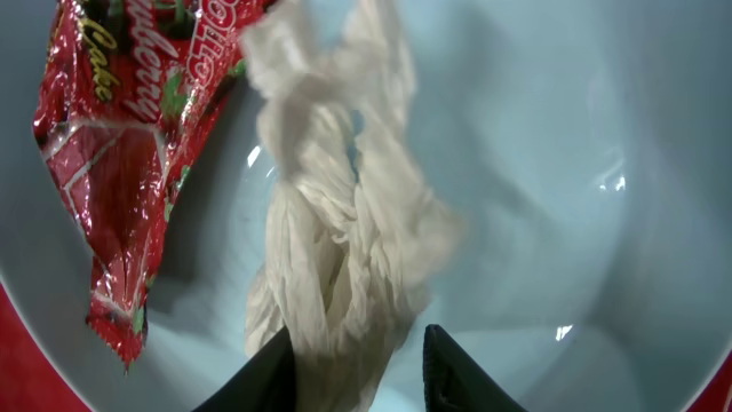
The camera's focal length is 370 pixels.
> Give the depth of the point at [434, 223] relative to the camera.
9.2 cm
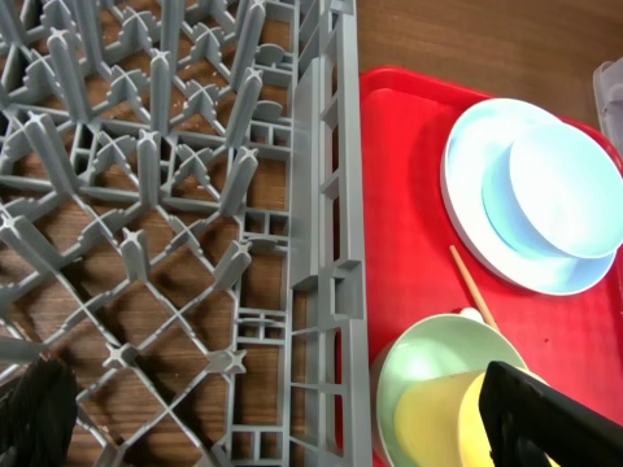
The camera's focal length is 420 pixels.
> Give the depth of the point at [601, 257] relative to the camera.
38.9 cm
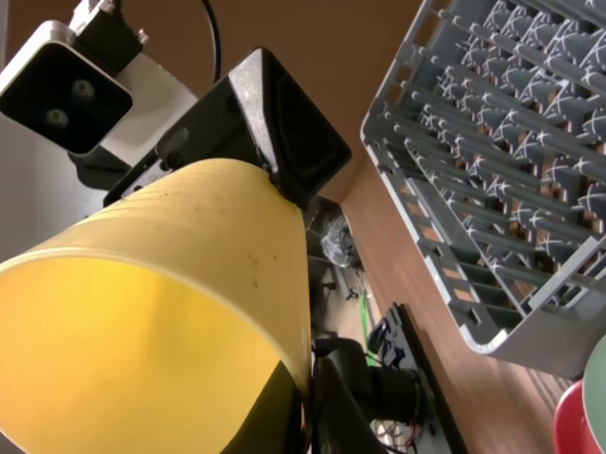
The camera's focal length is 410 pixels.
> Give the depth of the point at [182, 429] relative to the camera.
11.9 cm
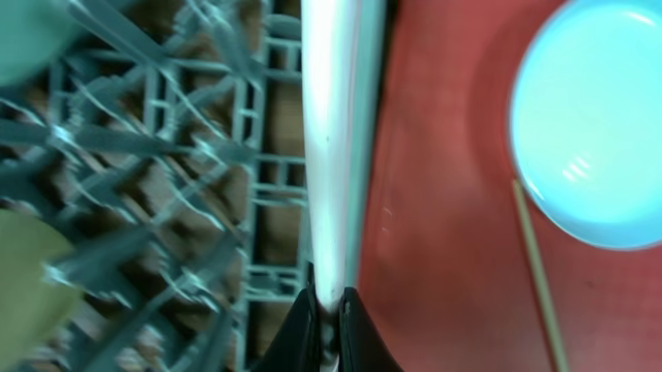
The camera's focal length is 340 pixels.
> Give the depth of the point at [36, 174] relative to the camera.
20.4 cm
